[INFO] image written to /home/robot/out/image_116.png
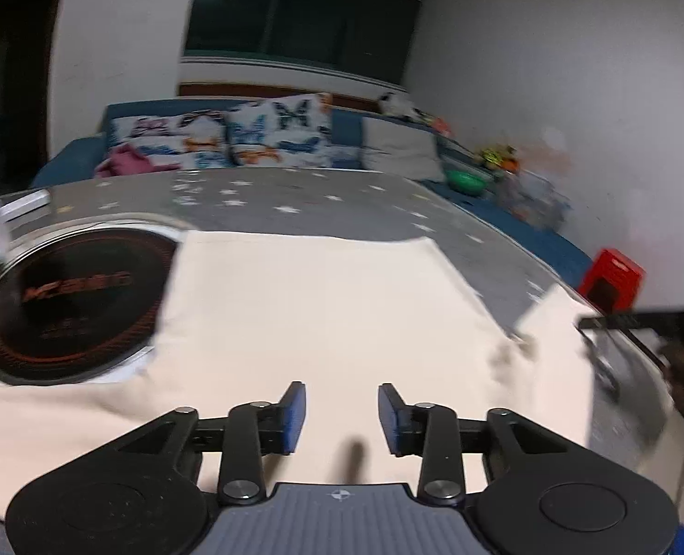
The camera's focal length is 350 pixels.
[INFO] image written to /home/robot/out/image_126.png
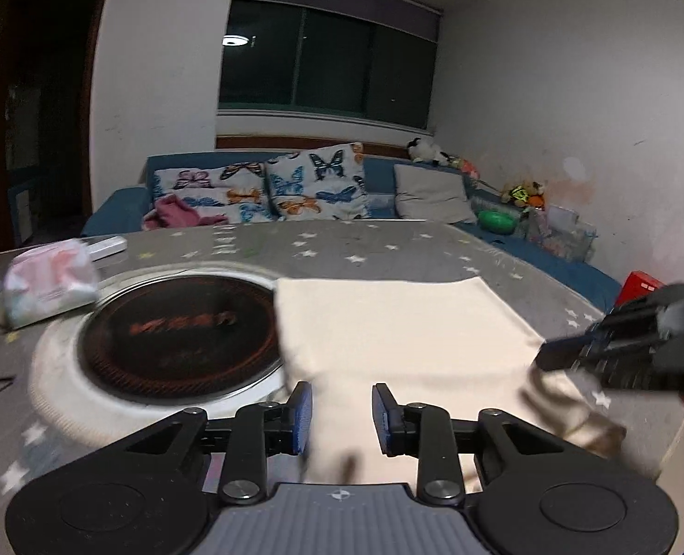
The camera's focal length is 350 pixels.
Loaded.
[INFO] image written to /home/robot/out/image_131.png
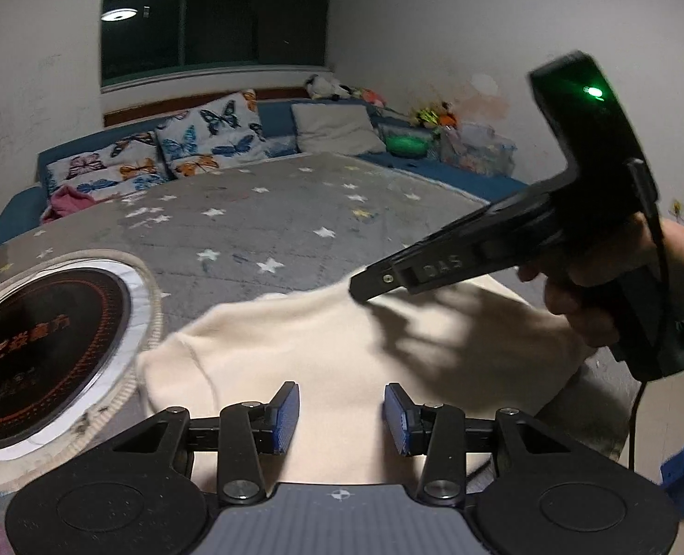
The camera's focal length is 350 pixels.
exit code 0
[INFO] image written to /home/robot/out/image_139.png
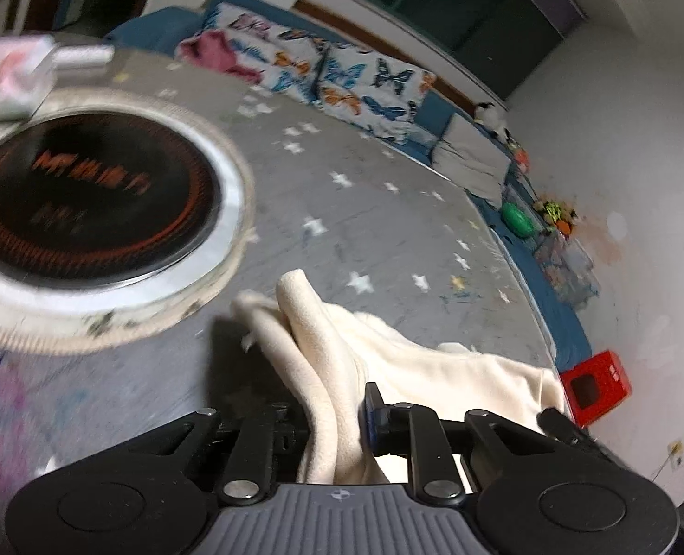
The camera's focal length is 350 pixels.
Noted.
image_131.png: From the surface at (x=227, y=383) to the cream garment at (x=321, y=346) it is 5.6 centimeters.
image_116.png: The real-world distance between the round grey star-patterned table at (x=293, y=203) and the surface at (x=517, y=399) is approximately 37.7 centimeters.
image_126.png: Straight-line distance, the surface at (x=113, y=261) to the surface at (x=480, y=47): 322.0 centimeters.
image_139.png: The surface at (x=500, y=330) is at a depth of 40.0 centimeters.
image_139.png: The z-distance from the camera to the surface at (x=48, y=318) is 13.9 centimeters.
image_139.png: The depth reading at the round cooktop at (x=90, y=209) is 19.9 centimeters.
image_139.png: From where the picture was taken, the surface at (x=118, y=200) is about 21.8 centimeters away.
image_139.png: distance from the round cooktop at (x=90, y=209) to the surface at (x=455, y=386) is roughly 28.3 centimeters
